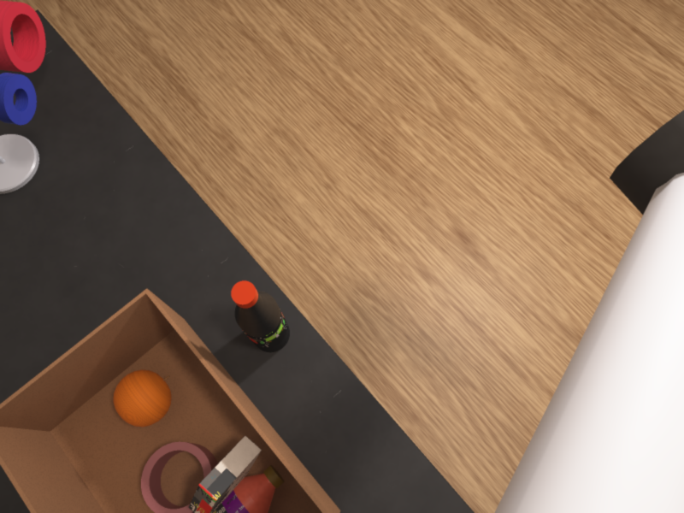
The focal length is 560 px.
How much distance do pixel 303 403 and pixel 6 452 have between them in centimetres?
39.2

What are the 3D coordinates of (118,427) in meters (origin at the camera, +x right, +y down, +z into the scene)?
(-0.338, 0.259, 0.849)

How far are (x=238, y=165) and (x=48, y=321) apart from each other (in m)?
0.998

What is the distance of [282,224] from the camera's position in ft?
5.709

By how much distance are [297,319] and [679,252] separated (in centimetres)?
63.3

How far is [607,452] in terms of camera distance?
0.254m

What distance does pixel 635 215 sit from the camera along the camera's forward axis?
1.719 m

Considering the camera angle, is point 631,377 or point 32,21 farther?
point 32,21

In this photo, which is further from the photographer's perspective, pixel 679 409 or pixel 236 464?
pixel 236 464

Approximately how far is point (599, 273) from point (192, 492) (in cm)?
132.5

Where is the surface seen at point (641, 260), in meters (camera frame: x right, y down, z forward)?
(0.188, 0.002, 0.353)

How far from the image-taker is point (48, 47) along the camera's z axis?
1106 mm

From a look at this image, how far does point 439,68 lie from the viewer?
1.926 meters

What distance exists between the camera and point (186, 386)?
0.868 m

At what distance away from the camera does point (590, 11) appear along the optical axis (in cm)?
199.3

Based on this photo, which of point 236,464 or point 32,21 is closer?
point 236,464

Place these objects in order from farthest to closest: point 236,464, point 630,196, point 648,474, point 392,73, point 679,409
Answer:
point 392,73
point 236,464
point 630,196
point 679,409
point 648,474

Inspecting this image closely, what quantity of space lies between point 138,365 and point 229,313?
16.0 cm

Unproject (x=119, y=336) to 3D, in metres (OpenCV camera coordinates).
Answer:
(-0.310, 0.111, 0.782)

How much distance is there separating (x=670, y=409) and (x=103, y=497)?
2.605ft

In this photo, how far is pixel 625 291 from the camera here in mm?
336

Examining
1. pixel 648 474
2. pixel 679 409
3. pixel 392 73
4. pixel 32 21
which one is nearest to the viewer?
pixel 648 474

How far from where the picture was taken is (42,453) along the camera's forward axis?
2.548ft
